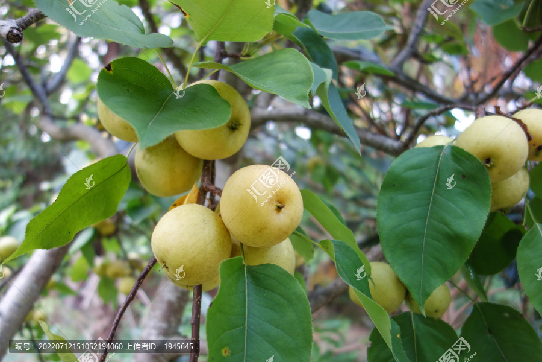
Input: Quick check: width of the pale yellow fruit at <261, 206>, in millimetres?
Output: about 47 millimetres
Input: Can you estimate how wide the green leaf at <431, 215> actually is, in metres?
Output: about 0.068 metres
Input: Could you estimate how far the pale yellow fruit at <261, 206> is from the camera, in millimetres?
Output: about 247 millimetres
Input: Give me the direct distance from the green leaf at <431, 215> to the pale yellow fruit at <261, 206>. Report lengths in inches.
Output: about 4.6 inches
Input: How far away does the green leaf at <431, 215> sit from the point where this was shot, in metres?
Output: about 0.287 metres
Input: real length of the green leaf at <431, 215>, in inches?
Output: about 3.9 inches
